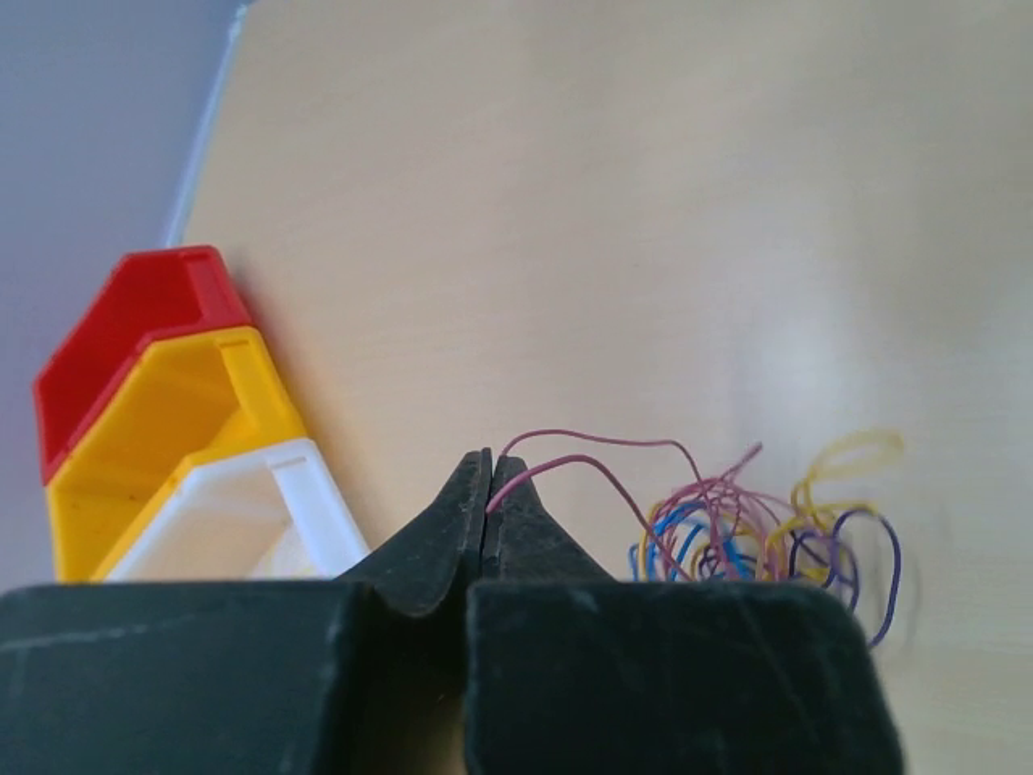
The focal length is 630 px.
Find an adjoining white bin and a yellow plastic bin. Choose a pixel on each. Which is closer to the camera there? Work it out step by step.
Adjoining white bin: at (263, 512), depth ≈ 38.5 cm
Yellow plastic bin: at (202, 399), depth ≈ 45.4 cm
Depths: 38.5 < 45.4
Closer: adjoining white bin
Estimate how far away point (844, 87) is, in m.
0.29
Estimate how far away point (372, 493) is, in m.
0.38
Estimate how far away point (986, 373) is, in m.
0.23
